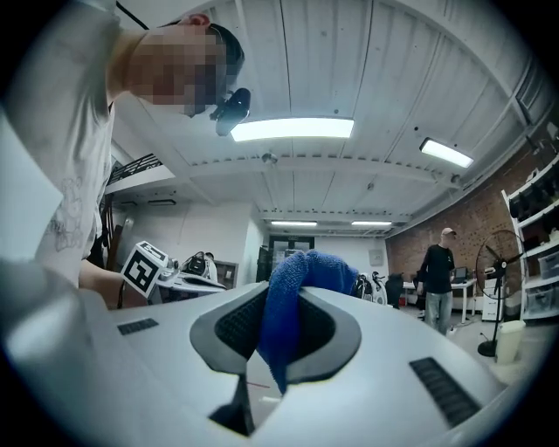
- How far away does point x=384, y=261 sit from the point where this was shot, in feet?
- The depth is 14.0ft.
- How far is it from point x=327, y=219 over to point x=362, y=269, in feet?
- That's roughly 8.8ft.
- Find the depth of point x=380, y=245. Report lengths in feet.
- It's roughly 14.9ft from the lens.
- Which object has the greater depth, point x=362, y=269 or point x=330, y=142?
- Point x=362, y=269.
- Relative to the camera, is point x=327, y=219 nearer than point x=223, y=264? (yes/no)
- no
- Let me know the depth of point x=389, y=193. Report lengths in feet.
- The depth is 8.1ft.
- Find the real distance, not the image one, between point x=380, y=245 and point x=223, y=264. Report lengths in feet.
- Close to 18.4ft.
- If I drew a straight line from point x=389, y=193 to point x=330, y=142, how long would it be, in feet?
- Looks like 6.7ft.
